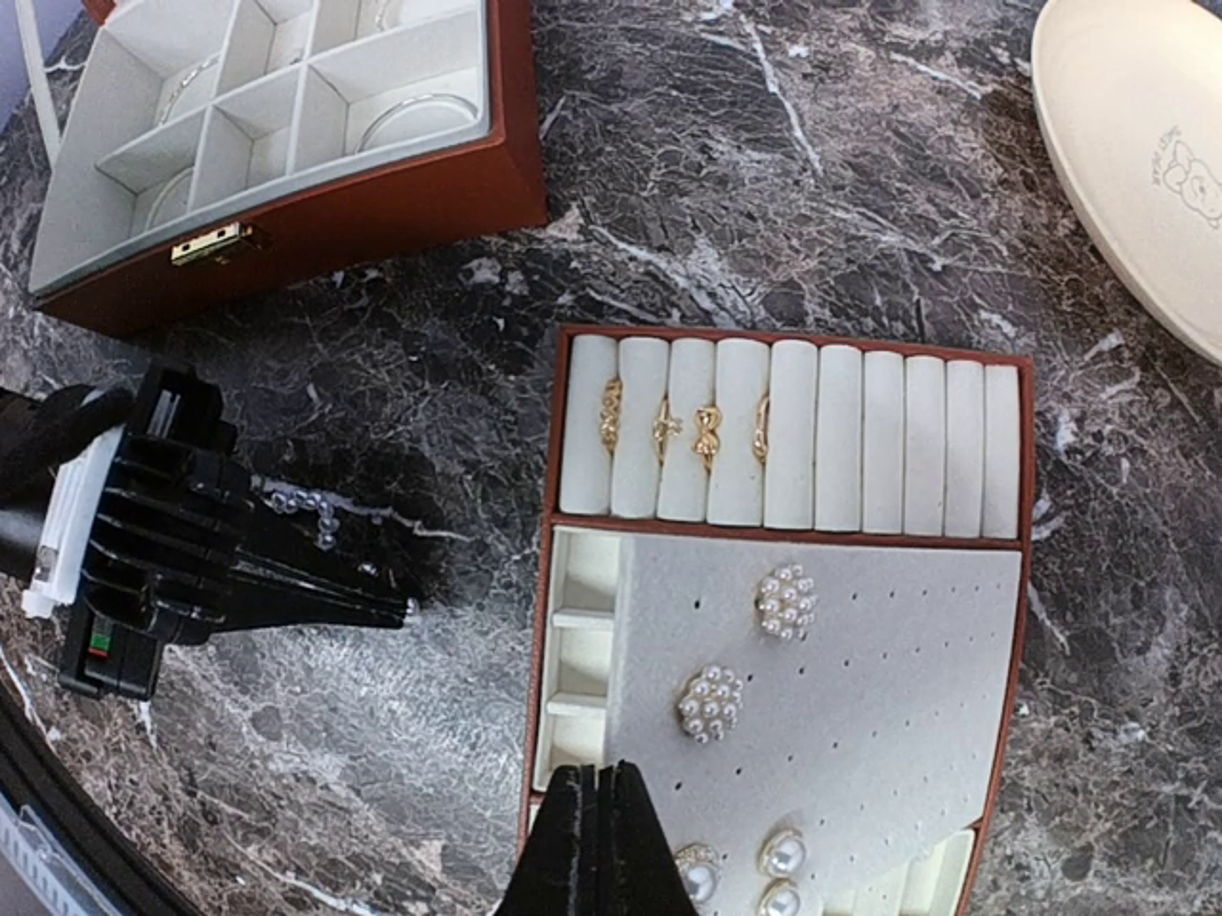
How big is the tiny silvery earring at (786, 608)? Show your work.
Actual size: about 1.4 cm
Edge pixels: (786, 565), (786, 640)
Size in pixels = 640 - 565 = 75 px
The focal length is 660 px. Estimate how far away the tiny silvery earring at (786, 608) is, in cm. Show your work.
Depth = focal length * actual size / size in pixels = 660 * 1.4 / 75 = 12.3 cm
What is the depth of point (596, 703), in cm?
19.7
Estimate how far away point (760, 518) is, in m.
0.19
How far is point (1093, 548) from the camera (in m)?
0.19
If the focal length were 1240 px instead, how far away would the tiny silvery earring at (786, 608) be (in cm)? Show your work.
Depth = focal length * actual size / size in pixels = 1240 * 1.4 / 75 = 23.1 cm
